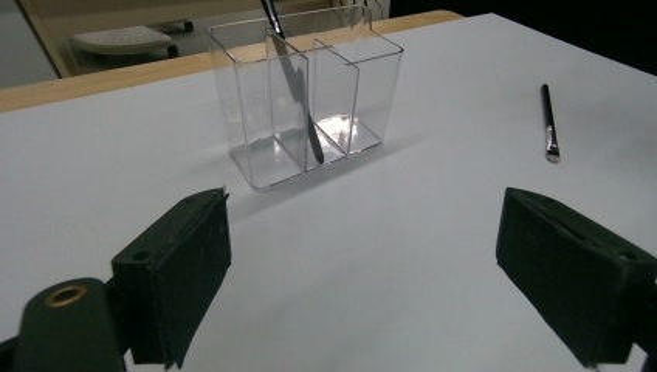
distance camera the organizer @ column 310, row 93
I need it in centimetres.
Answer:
Around 22.3 cm.
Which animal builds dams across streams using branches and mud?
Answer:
Beavers build dams across streams using branches and mud.
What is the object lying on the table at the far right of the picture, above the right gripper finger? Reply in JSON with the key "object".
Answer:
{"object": "small makeup brush with a black handle"}
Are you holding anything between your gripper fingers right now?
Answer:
No, the gripper is empty.
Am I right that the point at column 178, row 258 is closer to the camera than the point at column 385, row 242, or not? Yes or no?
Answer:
yes
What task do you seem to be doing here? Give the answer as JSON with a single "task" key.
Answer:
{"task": "putting brushes into the clear organizer"}
